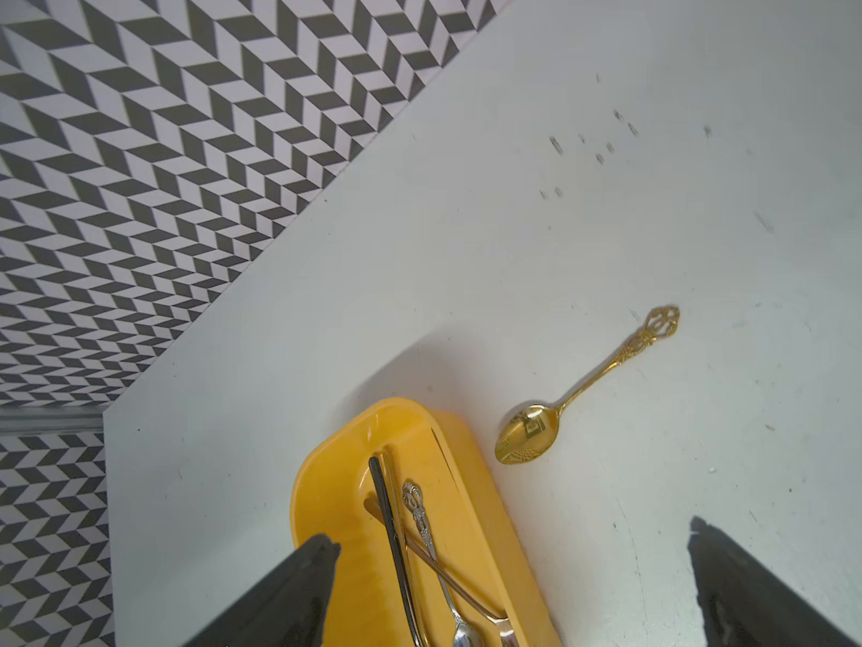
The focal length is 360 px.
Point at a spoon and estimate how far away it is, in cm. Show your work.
Location: (526, 439)
Opposite edges: (499, 461), (667, 306)
Span in pixels = sqrt((667 - 499)^2 + (461 - 306)^2) = 229 px
True span: about 16.5 cm
Distance from the camera = focal length * true span / span in pixels = 360 * 16.5 / 229 = 25.9 cm
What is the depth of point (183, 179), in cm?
39.1
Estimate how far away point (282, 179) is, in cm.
43.6
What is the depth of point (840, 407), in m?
0.214
